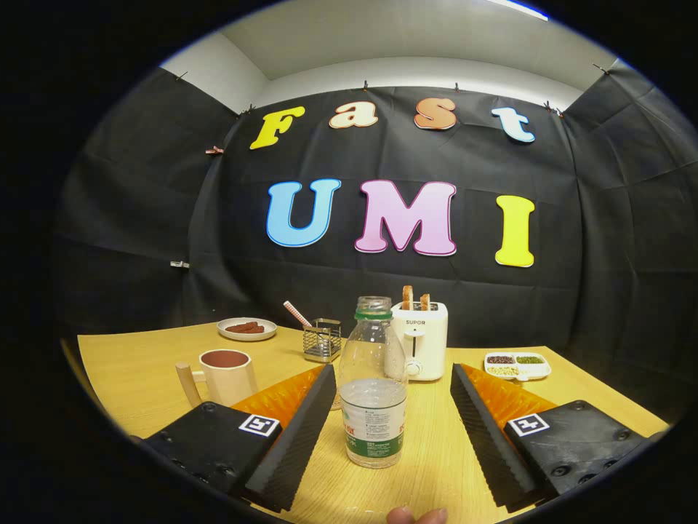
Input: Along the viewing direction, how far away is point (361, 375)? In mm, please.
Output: approximately 163 millimetres
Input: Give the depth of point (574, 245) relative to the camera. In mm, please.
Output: approximately 570 millimetres
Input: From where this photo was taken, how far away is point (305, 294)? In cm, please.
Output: approximately 87.0 centimetres
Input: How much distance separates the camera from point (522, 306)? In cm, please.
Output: approximately 61.7 centimetres
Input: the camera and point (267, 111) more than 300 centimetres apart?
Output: nope
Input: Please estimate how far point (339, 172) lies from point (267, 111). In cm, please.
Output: approximately 87.5 centimetres
